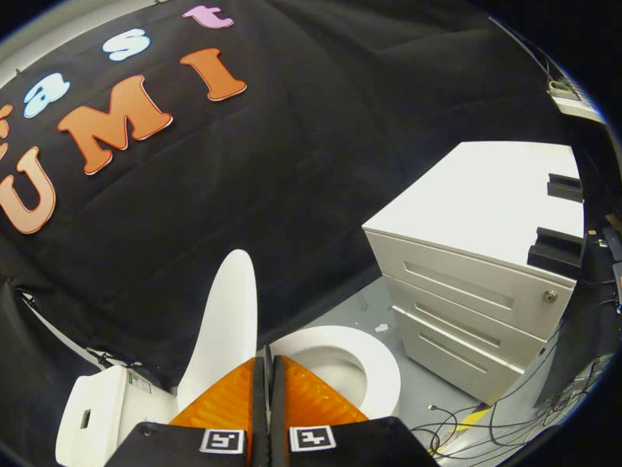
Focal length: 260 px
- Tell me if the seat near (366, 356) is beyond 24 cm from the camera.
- yep
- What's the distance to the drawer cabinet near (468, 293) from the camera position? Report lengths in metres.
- about 0.370 m
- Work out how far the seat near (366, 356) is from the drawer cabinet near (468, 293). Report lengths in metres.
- about 0.239 m
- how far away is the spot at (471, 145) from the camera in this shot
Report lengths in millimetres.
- about 606 mm
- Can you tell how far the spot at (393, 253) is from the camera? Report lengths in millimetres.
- about 511 mm
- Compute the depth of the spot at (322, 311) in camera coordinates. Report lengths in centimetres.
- about 138.1 cm
